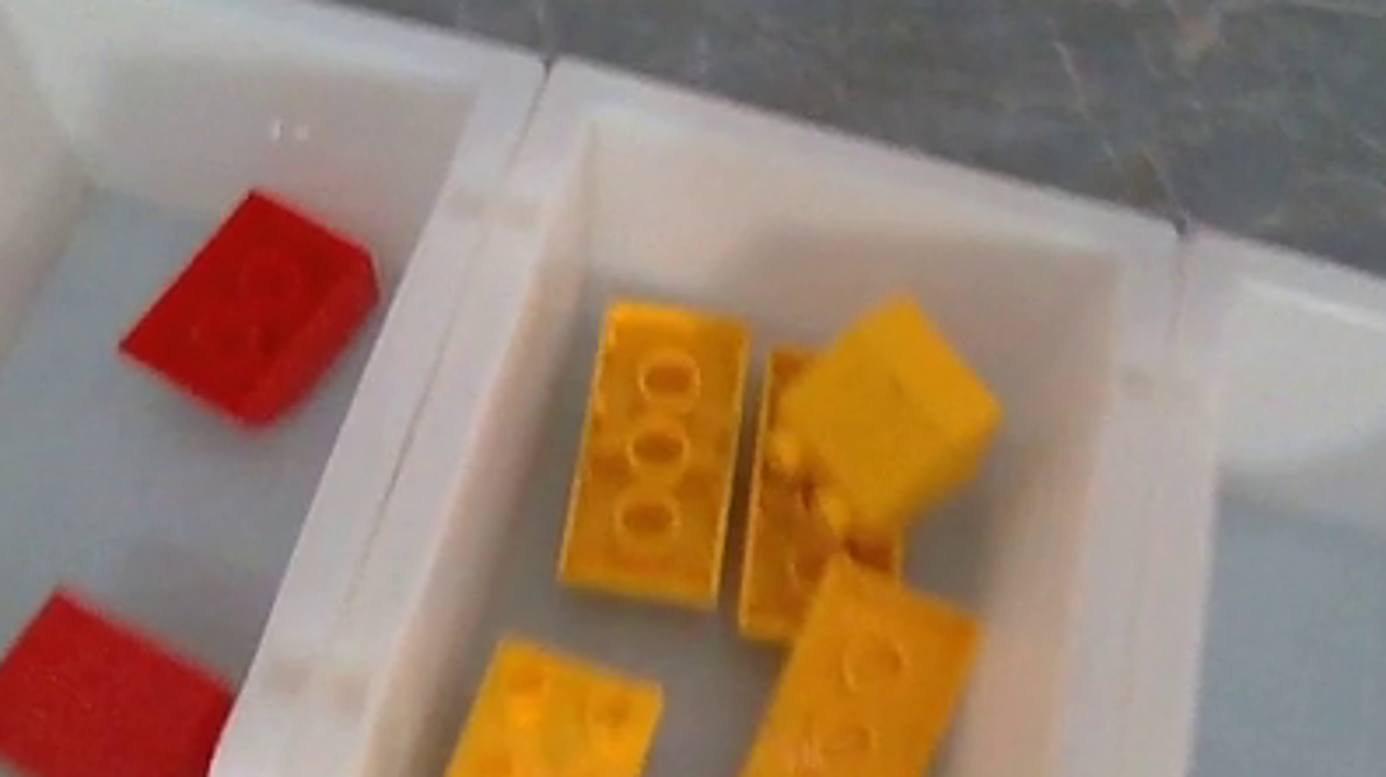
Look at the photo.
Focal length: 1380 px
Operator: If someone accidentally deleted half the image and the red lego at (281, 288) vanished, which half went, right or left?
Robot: Left.
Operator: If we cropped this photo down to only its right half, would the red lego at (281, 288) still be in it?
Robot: No.
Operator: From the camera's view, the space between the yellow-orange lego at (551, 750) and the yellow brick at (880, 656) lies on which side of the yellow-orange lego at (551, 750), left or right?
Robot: Right.
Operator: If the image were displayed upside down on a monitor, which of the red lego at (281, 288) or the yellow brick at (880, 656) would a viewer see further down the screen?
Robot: The red lego.
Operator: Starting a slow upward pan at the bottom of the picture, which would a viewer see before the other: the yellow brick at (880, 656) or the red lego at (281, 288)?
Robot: The yellow brick.
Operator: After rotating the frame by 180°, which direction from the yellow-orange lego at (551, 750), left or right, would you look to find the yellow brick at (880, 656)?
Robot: Left.
